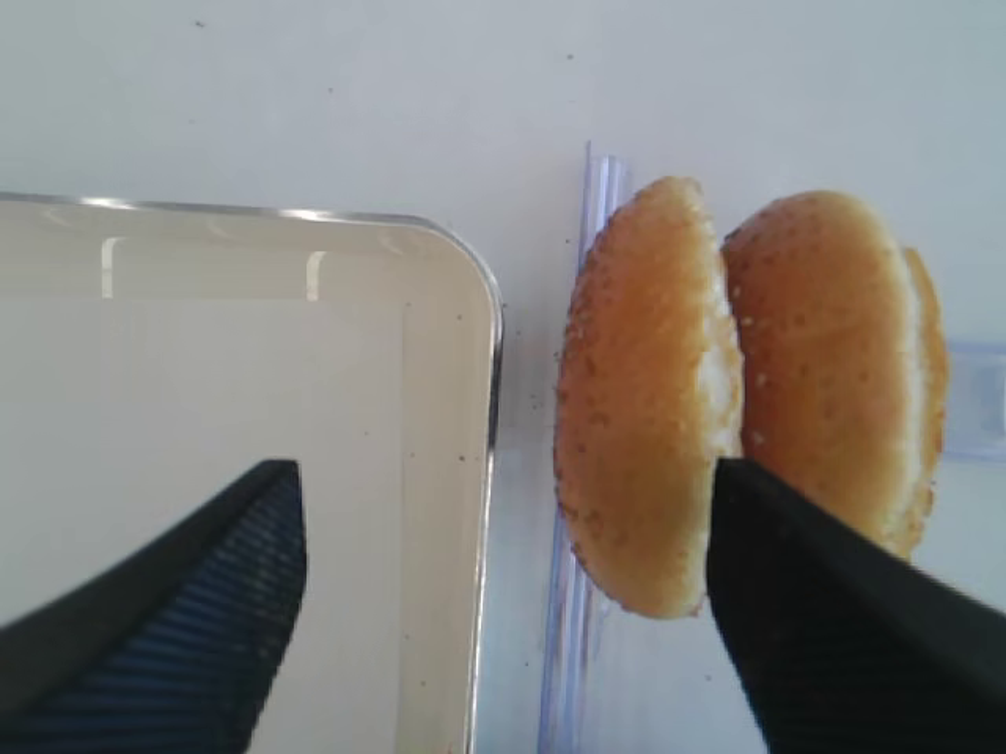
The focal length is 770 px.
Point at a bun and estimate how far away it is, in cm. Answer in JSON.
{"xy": [651, 385], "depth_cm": 13.0}
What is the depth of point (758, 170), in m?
0.222
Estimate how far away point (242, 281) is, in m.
0.240
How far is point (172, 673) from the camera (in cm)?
7.8
